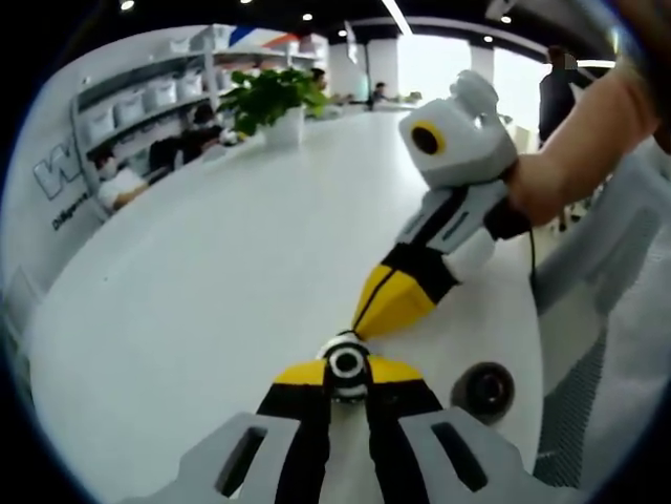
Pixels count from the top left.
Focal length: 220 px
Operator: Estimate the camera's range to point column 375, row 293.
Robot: about 140 mm
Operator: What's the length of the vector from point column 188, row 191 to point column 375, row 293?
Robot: about 577 mm
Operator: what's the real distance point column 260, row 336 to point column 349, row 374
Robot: about 80 mm
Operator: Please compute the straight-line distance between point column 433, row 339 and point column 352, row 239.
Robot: about 136 mm
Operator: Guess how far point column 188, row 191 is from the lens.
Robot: about 468 mm
